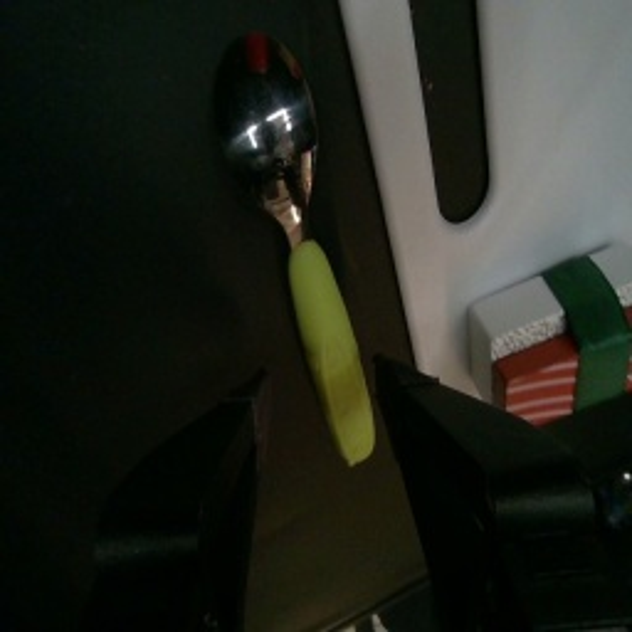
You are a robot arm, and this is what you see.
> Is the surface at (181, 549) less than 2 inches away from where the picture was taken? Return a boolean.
false
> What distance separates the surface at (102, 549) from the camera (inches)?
2.7 inches
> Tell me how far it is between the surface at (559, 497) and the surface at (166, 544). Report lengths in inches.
2.9 inches
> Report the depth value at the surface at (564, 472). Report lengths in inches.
2.9 inches
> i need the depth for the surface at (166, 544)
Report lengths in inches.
2.7 inches
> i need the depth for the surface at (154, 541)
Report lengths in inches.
2.7 inches
